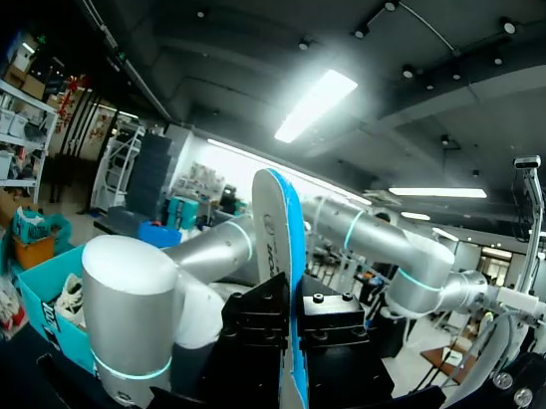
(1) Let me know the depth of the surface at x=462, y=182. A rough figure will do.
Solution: approx. 283 cm
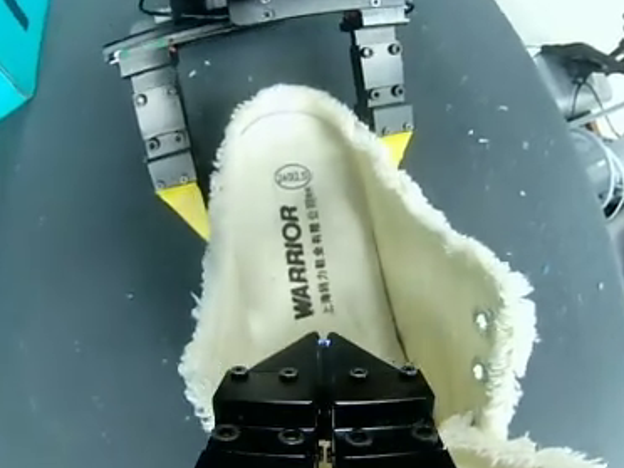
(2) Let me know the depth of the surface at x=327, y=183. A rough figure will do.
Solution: approx. 16 cm
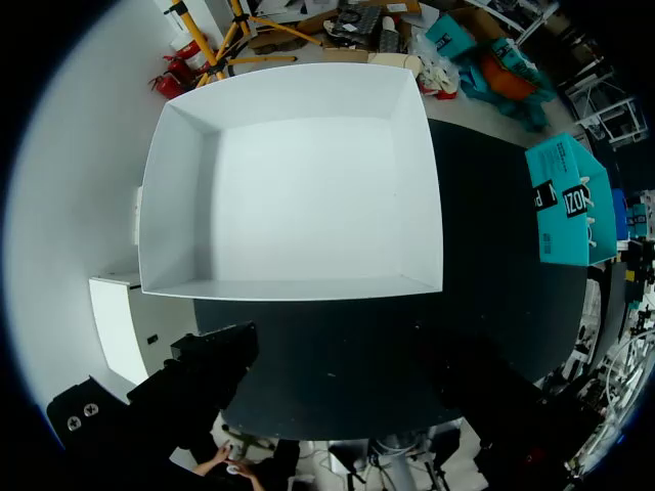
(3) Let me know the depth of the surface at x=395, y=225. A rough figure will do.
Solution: approx. 35 cm
